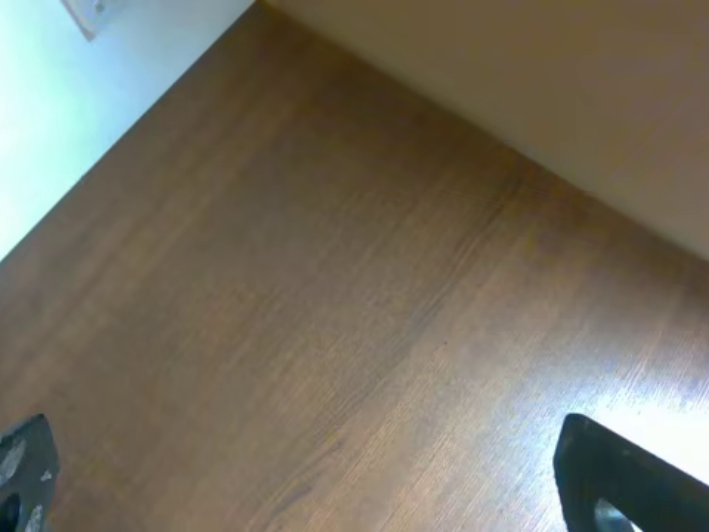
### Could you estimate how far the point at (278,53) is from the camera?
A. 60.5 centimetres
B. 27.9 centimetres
A

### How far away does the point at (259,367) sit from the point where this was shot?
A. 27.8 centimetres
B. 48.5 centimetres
B

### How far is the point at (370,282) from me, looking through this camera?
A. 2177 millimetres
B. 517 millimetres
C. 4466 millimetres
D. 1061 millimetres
B

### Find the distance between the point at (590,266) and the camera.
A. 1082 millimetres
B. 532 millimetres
B

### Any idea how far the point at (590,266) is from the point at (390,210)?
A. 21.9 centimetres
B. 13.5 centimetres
A

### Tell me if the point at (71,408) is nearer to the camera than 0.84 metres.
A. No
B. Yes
B

